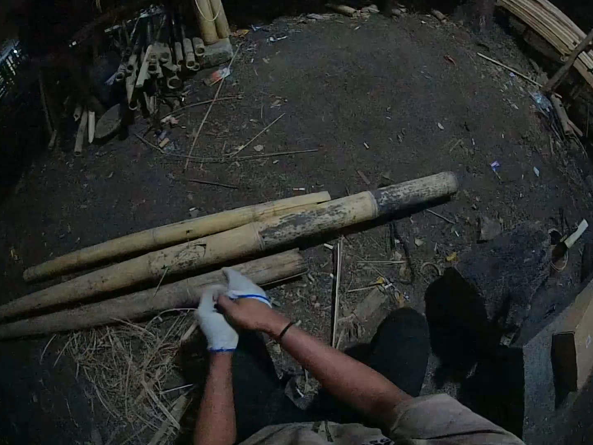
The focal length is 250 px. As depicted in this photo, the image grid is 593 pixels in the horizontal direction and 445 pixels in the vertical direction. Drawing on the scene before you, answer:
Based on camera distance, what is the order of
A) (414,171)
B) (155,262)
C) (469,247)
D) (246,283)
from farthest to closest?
(414,171), (469,247), (155,262), (246,283)

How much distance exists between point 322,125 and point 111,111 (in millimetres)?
1188

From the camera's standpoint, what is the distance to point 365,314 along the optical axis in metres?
0.764

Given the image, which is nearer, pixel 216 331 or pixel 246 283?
pixel 216 331

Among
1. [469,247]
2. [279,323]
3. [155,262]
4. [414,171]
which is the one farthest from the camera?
[414,171]

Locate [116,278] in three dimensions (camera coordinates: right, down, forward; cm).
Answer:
(-61.2, 18.4, 68.4)

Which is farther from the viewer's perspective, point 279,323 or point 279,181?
point 279,181

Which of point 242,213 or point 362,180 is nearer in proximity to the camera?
point 242,213

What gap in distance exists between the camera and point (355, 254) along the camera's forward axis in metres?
0.831

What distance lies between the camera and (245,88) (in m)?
1.103

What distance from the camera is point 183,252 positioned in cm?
72.9

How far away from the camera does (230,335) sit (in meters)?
0.433

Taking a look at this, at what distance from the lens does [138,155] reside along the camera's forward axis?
1003 millimetres

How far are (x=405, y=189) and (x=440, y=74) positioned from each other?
84.5 cm

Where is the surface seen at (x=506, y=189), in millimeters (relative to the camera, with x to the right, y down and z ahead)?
(978, -161, 874)

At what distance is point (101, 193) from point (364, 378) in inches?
50.04

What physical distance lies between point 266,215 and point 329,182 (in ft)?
0.890

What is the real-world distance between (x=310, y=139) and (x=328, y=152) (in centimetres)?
9.3

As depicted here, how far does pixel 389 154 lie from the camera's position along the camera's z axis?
951mm

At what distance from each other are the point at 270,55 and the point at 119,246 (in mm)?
1208

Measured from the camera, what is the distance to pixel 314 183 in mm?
923

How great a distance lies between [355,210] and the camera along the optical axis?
0.781m

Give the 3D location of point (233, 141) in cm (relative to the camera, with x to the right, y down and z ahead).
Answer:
(-26.3, -34.1, 100.4)
